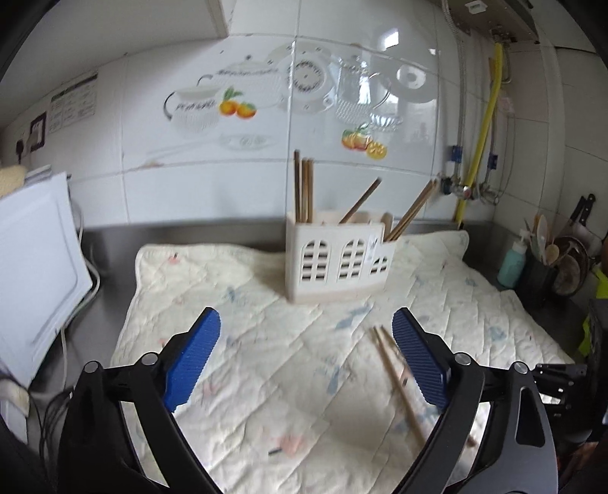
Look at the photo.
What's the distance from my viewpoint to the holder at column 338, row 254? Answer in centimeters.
35.8 centimeters
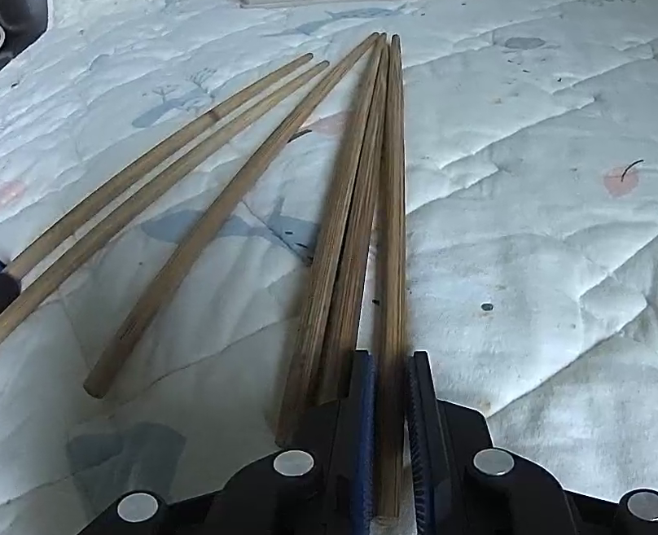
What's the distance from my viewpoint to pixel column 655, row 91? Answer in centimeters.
19.6 centimeters
